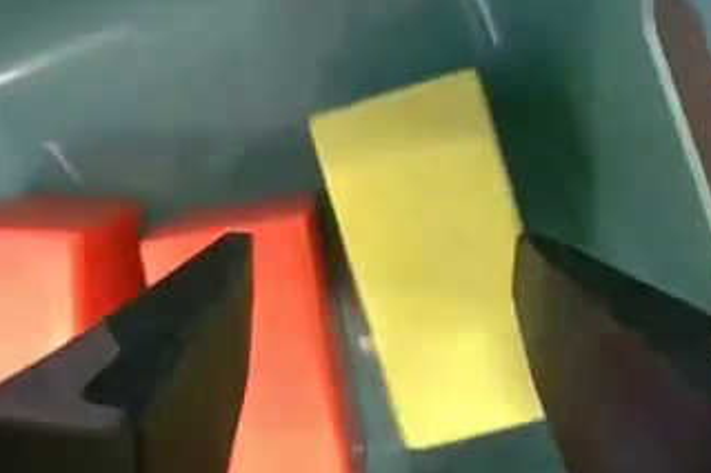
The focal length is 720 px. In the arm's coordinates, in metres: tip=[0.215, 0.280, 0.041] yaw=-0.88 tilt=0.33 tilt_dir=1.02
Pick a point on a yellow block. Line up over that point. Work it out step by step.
Yellow block: at (416, 174)
Where the gripper would land: (389, 252)
Gap right in the image ~ 0.004 m
Gap up in the image ~ 0.012 m
Image right, in the arm's axes = (cos(yaw), sin(yaw)) = (cos(-0.88), sin(-0.88)) = (0.637, -0.771)
Image up, in the arm's axes = (-sin(yaw), cos(yaw)) = (0.771, 0.637)
Move = gap right * image right + gap up * image up = 0.004 * (0.637, -0.771) + 0.012 * (0.771, 0.637) = (0.012, 0.005) m
Goal = tip + move = (0.215, 0.280) + (0.012, 0.005) = (0.227, 0.285) m
Distance to move = sqrt(0.012**2 + 0.005**2) = 0.013 m
Lined up already (within 0.02 m)? 0.013 < 0.02, so yes
